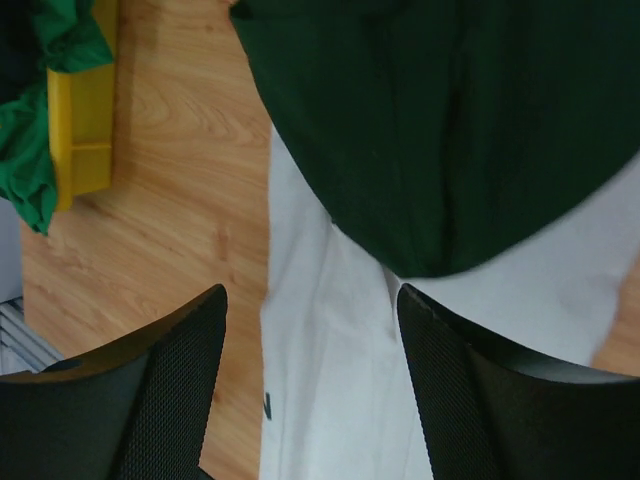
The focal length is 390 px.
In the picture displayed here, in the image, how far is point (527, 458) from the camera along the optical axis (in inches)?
2.46

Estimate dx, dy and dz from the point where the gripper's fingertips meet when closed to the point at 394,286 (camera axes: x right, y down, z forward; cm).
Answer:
(5.2, 1.1, 10.4)

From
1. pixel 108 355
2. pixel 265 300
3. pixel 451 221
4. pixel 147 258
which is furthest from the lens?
pixel 147 258

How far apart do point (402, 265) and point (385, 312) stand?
4.9 cm

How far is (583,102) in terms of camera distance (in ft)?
0.59

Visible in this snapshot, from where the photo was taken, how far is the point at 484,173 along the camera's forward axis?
0.20 metres

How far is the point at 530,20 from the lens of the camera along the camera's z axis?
18.3cm

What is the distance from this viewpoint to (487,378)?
0.236ft

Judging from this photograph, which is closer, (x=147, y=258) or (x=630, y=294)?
(x=630, y=294)

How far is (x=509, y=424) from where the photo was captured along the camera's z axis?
6.4 cm

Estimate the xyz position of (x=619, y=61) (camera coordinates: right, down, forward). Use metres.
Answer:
(0.136, -0.079, 0.171)

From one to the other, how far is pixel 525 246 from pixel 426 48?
121 mm

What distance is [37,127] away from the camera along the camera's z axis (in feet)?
1.11

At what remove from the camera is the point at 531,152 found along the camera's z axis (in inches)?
7.53

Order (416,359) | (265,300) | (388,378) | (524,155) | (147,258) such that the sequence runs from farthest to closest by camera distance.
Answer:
(147,258) → (265,300) → (388,378) → (524,155) → (416,359)

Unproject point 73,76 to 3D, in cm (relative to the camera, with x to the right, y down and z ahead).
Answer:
(-19.4, -13.0, 30.7)

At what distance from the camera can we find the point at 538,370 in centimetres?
6.7

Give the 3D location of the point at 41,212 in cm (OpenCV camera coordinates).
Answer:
(-24.0, -2.3, 33.5)

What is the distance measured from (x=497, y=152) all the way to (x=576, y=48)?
56mm

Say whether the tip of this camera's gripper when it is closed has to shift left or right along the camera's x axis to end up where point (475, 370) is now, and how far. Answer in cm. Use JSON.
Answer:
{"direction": "right", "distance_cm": 3.3}

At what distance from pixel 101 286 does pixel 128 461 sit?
433 millimetres

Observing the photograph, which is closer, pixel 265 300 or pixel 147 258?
pixel 265 300

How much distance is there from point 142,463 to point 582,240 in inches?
8.97

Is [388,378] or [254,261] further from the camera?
[254,261]

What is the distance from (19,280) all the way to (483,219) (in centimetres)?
64.9

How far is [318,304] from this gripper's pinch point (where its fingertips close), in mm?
162

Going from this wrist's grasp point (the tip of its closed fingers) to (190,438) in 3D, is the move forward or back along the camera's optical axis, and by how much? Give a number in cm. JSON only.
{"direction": "back", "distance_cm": 4.5}
